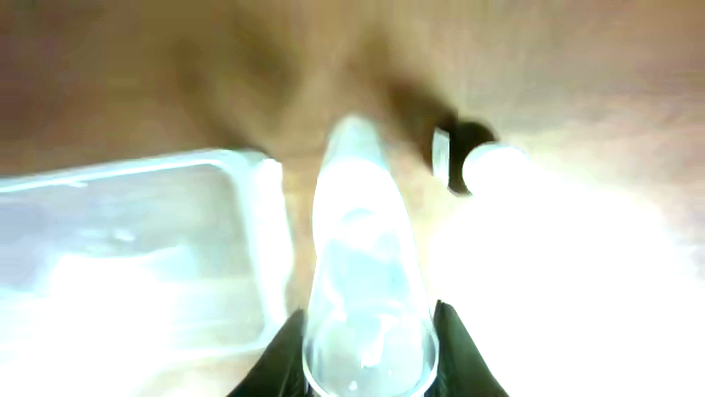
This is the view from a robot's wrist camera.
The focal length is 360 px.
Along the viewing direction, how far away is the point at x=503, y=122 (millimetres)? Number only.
290

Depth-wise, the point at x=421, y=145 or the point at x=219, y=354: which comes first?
point at x=421, y=145

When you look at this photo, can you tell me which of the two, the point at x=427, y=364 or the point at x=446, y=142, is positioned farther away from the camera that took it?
point at x=446, y=142

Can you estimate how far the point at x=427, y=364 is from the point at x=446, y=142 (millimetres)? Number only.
192

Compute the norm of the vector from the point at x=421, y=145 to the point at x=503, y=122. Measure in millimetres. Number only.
69

